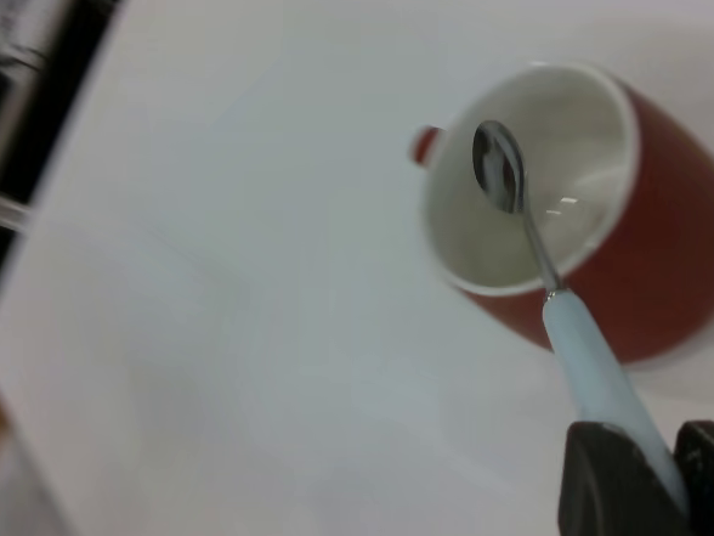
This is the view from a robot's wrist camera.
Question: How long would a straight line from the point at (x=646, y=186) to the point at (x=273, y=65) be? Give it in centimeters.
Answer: 33.7

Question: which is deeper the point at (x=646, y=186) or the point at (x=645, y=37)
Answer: point at (x=645, y=37)

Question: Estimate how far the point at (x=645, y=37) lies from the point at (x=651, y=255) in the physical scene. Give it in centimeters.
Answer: 13.7

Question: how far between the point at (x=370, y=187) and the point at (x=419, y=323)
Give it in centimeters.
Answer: 8.7

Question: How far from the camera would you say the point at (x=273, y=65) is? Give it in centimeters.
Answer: 49.1

